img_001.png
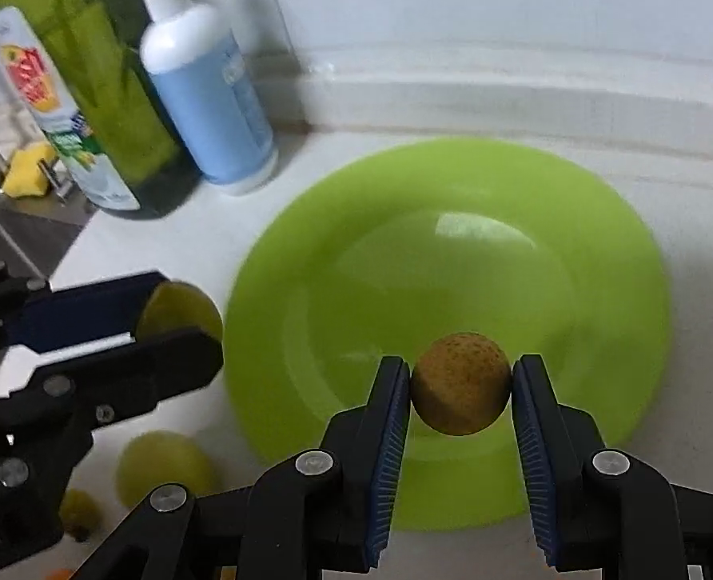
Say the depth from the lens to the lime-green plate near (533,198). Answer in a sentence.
From where the picture was taken, the lime-green plate near (533,198) is about 25.3 centimetres away.
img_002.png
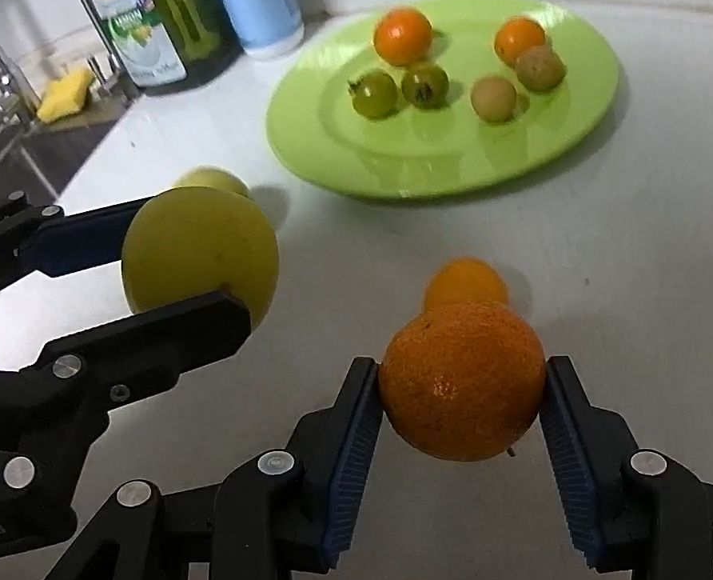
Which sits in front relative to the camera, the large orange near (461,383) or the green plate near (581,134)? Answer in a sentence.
Out of the large orange near (461,383) and the green plate near (581,134), closest to the camera is the large orange.
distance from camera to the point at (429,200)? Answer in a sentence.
Along the camera's viewing axis, the point at (429,200) is 24.4 centimetres out.
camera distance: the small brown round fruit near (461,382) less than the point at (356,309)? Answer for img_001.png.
yes
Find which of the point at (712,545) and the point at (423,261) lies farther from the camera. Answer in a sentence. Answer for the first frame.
Of the two, the point at (712,545) and the point at (423,261), the farther is the point at (423,261).
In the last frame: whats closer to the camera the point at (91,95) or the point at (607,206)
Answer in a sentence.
For the point at (91,95) versus the point at (607,206), closer to the camera is the point at (607,206).
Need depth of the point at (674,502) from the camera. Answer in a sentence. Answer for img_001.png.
In camera coordinates, the point at (674,502) has a depth of 6.2 centimetres.
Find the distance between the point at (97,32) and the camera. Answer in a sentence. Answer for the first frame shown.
Measured from the camera, the point at (97,32) is 25.1 centimetres away.
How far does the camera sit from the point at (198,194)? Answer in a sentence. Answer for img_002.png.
The depth of the point at (198,194) is 13.4 centimetres.
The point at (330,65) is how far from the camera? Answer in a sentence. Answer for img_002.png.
The picture puts the point at (330,65) at a depth of 32.7 centimetres.
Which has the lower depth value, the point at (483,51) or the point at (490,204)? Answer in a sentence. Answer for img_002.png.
In the depth comparison of the point at (483,51) and the point at (490,204), the closer one is the point at (490,204).
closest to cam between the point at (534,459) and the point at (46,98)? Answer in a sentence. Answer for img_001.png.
Weighing the point at (534,459) against the point at (46,98) for camera distance, the nearer is the point at (534,459).
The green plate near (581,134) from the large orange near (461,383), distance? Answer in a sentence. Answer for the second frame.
The distance of the green plate near (581,134) from the large orange near (461,383) is about 16.9 centimetres.
